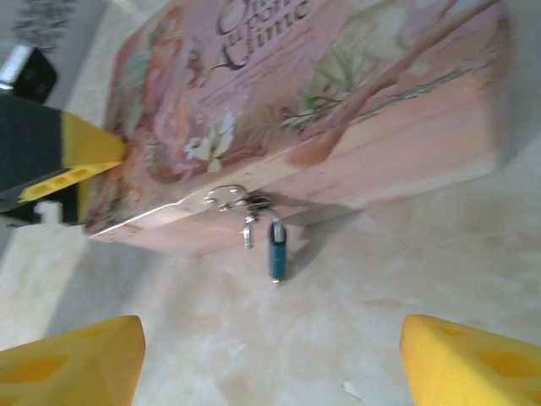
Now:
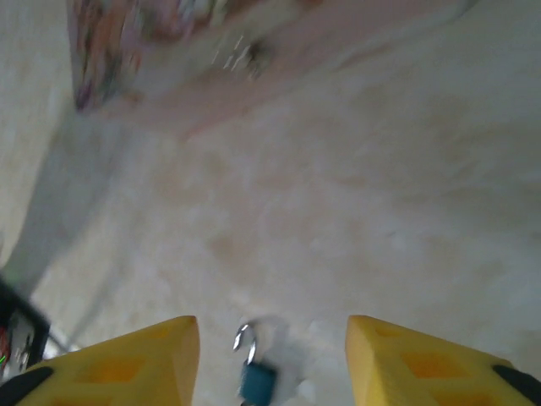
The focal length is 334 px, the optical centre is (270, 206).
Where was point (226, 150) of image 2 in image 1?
[242, 270]
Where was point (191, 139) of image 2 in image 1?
[206, 260]
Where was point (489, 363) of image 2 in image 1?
on the gripper
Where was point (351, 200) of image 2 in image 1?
[387, 327]
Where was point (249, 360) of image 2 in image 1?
out of view
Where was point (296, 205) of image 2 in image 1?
[321, 335]
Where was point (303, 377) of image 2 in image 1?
out of view
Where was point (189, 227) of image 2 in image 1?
[201, 363]
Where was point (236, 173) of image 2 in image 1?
[252, 297]
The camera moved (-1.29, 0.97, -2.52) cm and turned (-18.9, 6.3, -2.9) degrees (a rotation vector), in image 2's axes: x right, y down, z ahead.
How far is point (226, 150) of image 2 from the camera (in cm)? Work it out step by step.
In image 1: (242, 270)
Lens distortion: small
Without the rotation = (242, 270) rotated by (18.9, -6.3, 2.9) degrees = (204, 156)
Disparity in x = 204 − 226 = -22 px
Pixels from centre = 204 − 270 = -66 px
Depth = (focal length × move right − pixels from centre × move ahead) ÷ disparity = (334 × (-1.29) − (-66) × (-2.52)) ÷ (-22) = (-430.86 − 166.32) ÷ (-22) = -597.18 ÷ (-22) = 27.1 cm
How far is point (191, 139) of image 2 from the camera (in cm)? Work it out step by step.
In image 1: (206, 260)
Lens distortion: small
Without the rotation = (206, 260) rotated by (18.9, -6.3, 2.9) degrees = (166, 144)
Disparity in x = 166 − 191 = -25 px
Pixels from centre = 166 − 270 = -104 px
Depth = (focal length × move right − pixels from centre × move ahead) ÷ disparity = (334 × (-1.29) − (-104) × (-2.52)) ÷ (-25) = (-430.86 − 262.08) ÷ (-25) = -692.94 ÷ (-25) = 27.7 cm
